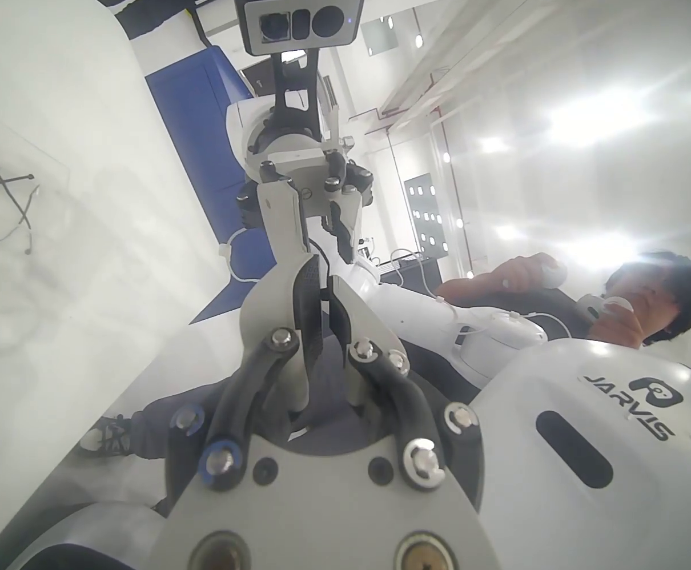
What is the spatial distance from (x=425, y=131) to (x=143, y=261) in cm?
767.1

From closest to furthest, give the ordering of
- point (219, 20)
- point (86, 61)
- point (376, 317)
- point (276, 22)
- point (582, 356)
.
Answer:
point (376, 317), point (276, 22), point (582, 356), point (86, 61), point (219, 20)

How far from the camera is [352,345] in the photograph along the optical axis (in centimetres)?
9.1

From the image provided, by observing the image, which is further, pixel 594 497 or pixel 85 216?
pixel 85 216

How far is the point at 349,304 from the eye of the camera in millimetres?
111

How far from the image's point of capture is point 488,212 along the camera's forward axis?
17.621ft

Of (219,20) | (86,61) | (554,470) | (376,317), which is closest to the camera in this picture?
(376,317)

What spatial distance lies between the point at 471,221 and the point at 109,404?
6.48 m

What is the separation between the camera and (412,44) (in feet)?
17.48

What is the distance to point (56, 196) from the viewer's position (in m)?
0.27

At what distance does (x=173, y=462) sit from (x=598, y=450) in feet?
0.91

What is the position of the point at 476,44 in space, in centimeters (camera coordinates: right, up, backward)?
(225.3, 411.2, -448.5)

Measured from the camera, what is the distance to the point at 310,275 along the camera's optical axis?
122 mm

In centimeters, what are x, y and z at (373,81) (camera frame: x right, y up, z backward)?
(63.9, 455.6, -597.1)

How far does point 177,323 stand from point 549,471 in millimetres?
472

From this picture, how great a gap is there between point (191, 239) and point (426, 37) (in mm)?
6578

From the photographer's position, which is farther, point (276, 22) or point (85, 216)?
point (85, 216)

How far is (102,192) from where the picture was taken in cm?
33.4

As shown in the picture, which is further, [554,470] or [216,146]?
[216,146]

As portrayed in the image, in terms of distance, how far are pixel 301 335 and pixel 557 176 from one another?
5.19m

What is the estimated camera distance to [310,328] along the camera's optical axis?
0.11m

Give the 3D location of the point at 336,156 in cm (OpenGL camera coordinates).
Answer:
(-0.6, 8.5, -17.9)

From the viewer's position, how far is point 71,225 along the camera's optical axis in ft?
0.90
